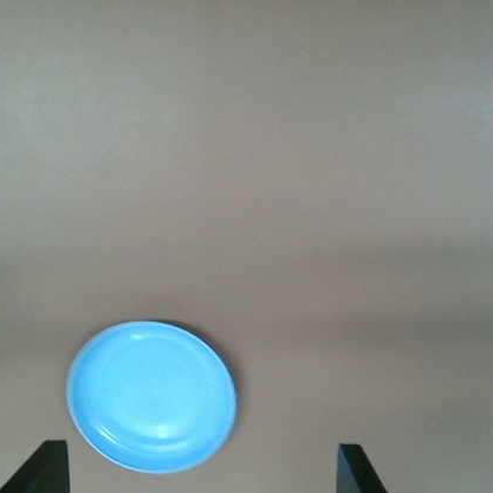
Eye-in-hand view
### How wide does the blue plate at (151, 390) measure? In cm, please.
20

